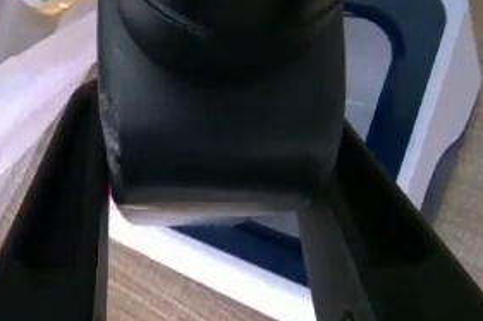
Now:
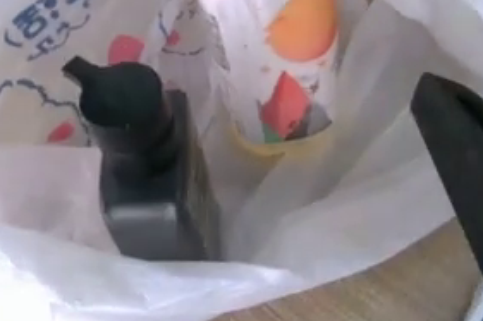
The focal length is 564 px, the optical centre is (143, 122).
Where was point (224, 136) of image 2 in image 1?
[27, 10]
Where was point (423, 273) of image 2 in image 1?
hidden
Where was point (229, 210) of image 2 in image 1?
hidden
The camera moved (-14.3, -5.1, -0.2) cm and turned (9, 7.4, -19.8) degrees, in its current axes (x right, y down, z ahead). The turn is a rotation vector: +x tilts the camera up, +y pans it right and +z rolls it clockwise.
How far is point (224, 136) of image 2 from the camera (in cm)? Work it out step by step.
Match in image 1: (27, 10)
Lens distortion: small
Without the rotation = (27, 10) rotated by (-9, -7.4, 19.8) degrees = (-16, 51)
Disparity in x = -16 - 224 = -240 px
Pixels from centre = -16 - 143 = -159 px
Depth = (focal length * move right - pixels from centre * move ahead) / disparity = (564 * (-14.3) - (-159) * (-0.2)) / (-240) = (-8065.2 - 31.8) / (-240) = -8097 / (-240) = 33.7 cm
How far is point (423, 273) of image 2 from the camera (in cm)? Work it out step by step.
Match in image 1: hidden, so can't triangulate
Depth by eye ≈ 26.8 cm
